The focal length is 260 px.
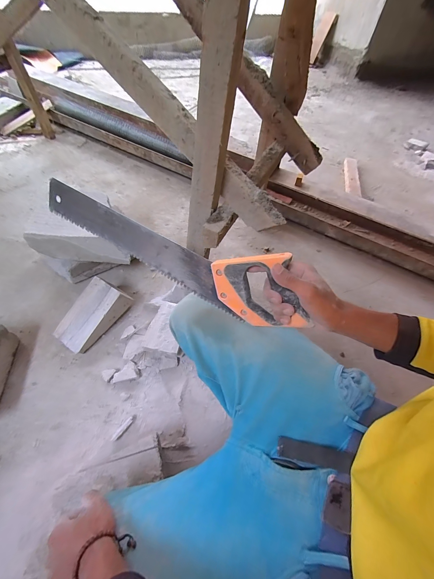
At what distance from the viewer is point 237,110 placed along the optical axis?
1.515 metres

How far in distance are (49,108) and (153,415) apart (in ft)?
5.157

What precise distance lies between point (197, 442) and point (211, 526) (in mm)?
285

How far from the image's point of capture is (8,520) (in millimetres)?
525

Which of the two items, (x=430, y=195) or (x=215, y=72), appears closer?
(x=215, y=72)

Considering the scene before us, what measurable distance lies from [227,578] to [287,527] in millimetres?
90

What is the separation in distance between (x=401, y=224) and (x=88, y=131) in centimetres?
148.4

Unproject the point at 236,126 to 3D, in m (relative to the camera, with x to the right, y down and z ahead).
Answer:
(0.120, -1.010, 1.609)

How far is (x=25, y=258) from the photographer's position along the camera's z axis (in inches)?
35.12

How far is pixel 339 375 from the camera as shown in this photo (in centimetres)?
41.7

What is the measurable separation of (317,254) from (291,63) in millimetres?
606

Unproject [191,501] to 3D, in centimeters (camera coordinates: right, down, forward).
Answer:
(-3.6, 29.4, 36.0)

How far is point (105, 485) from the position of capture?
1.580 ft

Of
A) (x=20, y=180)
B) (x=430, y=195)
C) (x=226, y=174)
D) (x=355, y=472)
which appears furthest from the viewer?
(x=430, y=195)

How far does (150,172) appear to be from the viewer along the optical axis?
1.225 metres

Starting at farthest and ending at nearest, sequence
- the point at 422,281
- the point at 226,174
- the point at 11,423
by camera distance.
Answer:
the point at 422,281, the point at 11,423, the point at 226,174

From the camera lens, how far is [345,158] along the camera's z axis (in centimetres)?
137.1

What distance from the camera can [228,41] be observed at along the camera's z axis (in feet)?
1.176

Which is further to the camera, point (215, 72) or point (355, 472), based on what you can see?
point (215, 72)

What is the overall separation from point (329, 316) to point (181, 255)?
24.5 centimetres

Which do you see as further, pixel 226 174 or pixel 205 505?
pixel 226 174

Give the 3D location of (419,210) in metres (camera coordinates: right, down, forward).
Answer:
(0.907, -0.354, 1.161)

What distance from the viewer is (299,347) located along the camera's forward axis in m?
0.416
